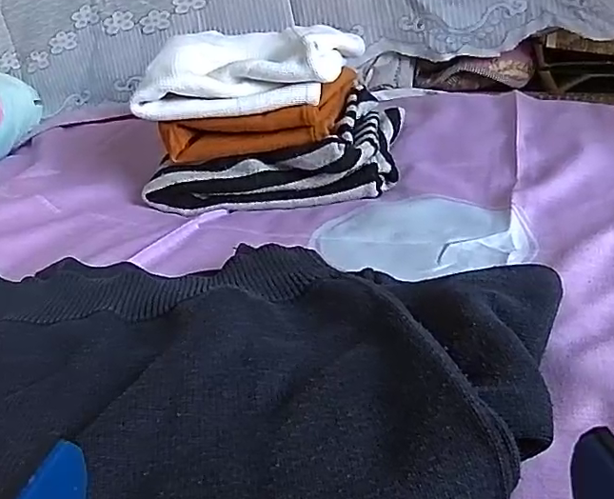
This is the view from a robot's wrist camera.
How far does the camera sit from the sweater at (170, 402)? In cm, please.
Roughly 20.3 cm.
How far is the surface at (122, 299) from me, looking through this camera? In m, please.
Roughly 0.297 m.
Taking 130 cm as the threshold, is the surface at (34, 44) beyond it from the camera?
No.
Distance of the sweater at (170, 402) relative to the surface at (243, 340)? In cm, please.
Roughly 4.9 cm.
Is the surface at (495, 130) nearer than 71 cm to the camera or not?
Yes.
